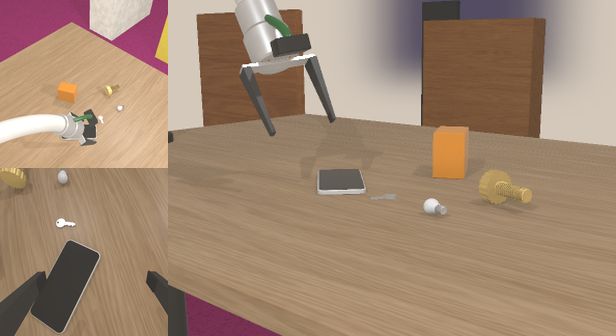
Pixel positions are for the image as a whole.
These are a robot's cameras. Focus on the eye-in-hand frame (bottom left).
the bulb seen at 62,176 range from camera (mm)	243
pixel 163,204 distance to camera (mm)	200
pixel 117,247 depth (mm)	203
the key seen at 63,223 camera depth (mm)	236
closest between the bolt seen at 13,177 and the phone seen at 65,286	phone
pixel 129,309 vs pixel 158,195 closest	pixel 129,309
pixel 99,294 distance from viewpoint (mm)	194
